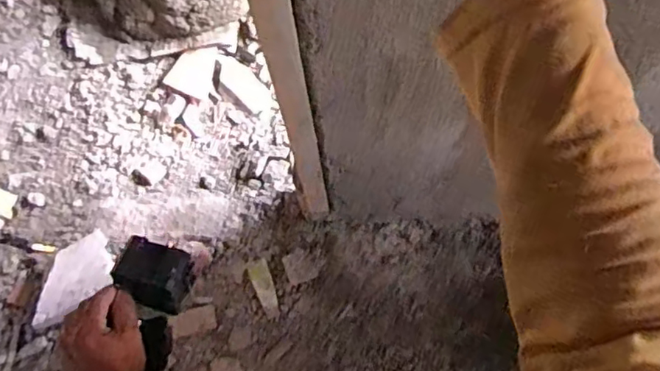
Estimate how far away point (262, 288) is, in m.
1.46
